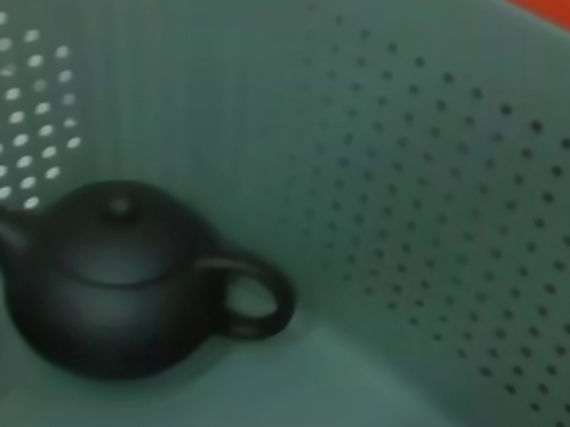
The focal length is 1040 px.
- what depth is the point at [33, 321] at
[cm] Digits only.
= 37.7
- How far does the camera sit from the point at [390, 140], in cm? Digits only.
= 33.3
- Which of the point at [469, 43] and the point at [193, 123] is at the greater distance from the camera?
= point at [193, 123]
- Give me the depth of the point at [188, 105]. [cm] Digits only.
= 39.3
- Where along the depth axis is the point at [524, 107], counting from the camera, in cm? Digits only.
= 29.1
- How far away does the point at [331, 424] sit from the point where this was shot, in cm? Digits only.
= 38.0
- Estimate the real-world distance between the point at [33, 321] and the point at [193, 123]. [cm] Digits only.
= 9.5
